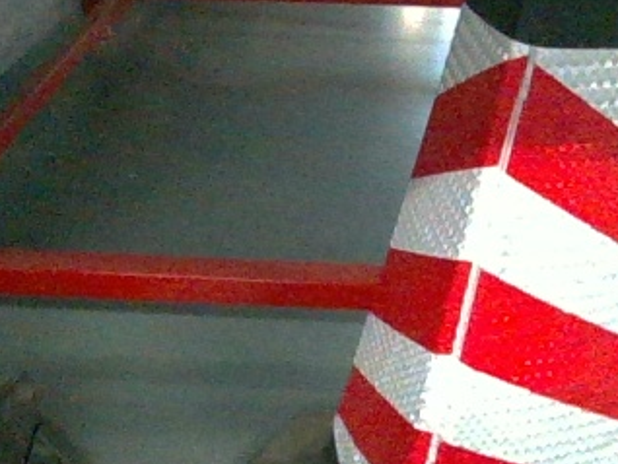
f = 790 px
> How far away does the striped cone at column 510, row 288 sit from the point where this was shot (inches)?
~19.4 in.
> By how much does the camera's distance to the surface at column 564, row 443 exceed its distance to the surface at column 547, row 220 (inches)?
~3.1 in.
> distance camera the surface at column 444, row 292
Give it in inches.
~20.2 in.
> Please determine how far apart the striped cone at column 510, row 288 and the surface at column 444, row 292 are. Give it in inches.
~1.7 in.
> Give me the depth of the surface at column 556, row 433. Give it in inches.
~21.7 in.
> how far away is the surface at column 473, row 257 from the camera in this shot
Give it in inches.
~19.2 in.
